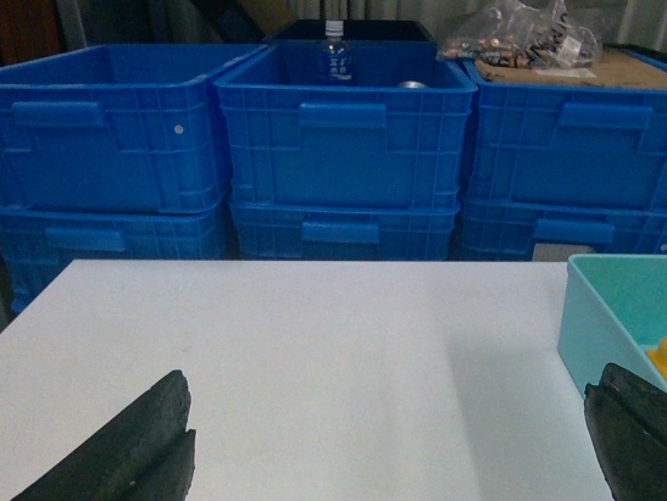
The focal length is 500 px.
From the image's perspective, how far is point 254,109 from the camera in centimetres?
60.4

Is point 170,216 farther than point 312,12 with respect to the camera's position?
No

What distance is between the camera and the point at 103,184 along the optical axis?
0.623 metres

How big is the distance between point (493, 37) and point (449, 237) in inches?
13.63

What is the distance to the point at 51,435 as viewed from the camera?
40.1 cm

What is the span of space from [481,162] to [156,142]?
1.349ft

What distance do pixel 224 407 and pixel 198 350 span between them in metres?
0.088

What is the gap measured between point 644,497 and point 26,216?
72.8cm

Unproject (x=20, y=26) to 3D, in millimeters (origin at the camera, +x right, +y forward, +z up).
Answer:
(-558, 908, 401)

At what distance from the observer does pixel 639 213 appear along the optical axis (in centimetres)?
65.3

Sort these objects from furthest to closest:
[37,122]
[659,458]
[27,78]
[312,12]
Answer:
[312,12], [27,78], [37,122], [659,458]

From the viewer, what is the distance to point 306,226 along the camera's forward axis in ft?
2.180

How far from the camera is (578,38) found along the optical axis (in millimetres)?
791

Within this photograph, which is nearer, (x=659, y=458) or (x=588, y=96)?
(x=659, y=458)

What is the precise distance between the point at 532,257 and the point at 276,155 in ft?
1.296

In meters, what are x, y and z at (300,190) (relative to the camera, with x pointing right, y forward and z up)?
(-0.043, 0.654, 0.078)

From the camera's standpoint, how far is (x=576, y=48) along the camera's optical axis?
77.6 cm

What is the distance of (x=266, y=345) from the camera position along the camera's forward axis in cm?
49.6

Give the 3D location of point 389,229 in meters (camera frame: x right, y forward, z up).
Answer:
(0.076, 0.668, 0.028)

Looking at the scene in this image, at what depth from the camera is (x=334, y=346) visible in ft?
1.613

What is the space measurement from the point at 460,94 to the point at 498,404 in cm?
35.8

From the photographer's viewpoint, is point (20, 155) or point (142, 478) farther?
point (20, 155)

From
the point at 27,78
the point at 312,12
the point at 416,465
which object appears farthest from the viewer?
the point at 312,12
